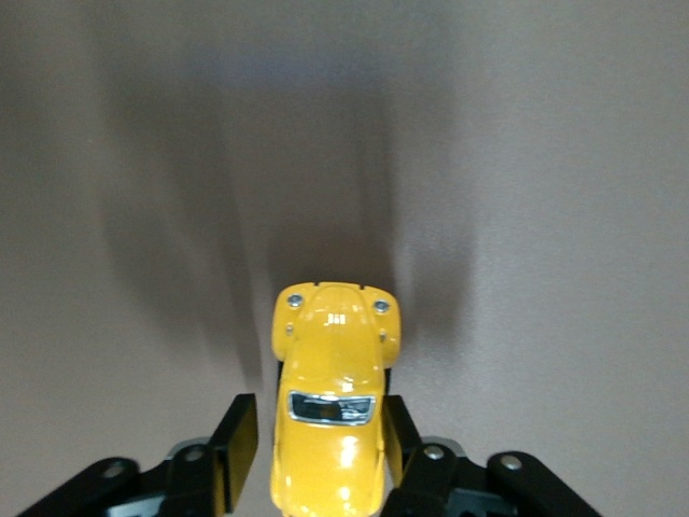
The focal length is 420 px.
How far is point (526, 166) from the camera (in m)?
0.146
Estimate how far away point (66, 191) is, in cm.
15.8
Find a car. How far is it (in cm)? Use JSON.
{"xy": [335, 400], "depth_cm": 13.6}
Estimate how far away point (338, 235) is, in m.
0.156
